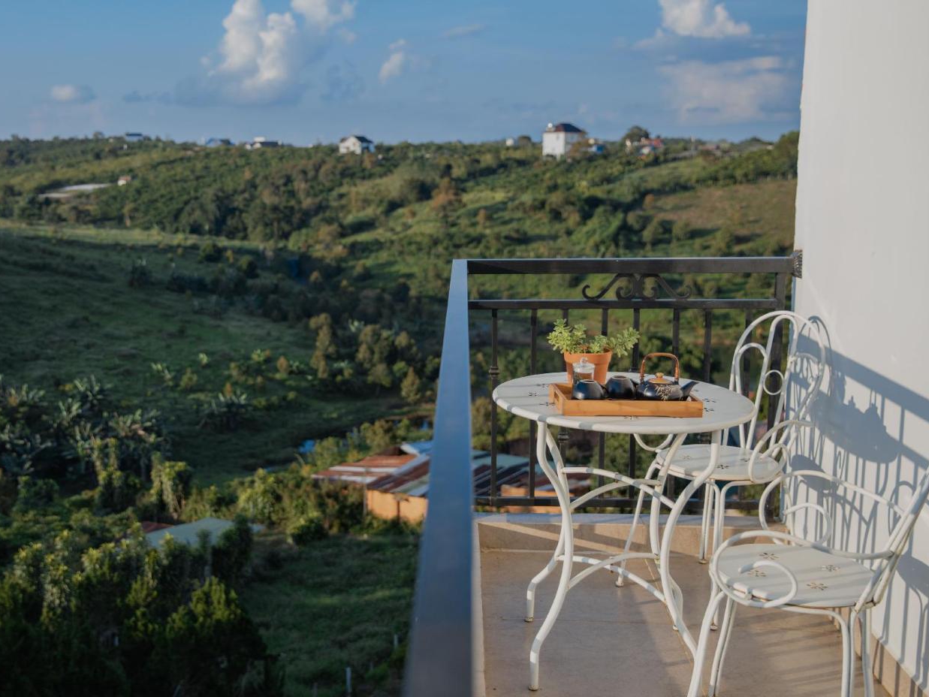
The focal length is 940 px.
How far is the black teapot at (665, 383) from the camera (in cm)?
199.9
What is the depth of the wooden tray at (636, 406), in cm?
194.8
